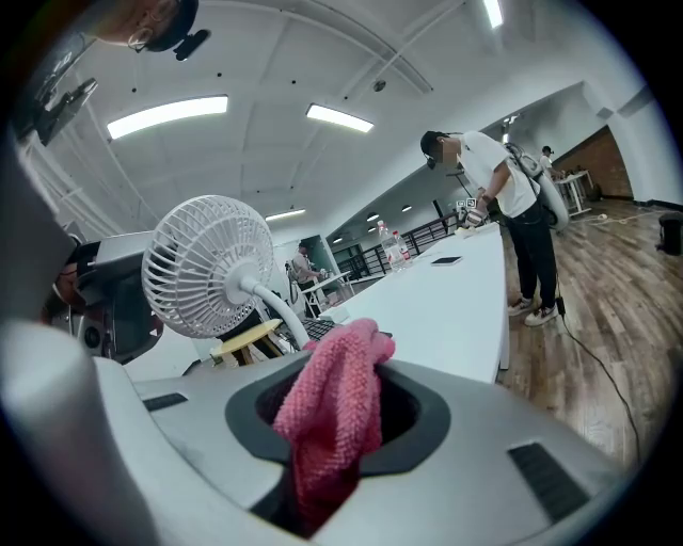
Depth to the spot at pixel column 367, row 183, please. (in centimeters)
373.6
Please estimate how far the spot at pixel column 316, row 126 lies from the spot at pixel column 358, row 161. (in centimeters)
145.6
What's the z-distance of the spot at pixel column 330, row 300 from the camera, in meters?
3.984
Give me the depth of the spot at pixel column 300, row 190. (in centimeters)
449.1
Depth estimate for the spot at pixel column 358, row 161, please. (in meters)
3.614
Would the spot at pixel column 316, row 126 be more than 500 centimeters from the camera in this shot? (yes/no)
no
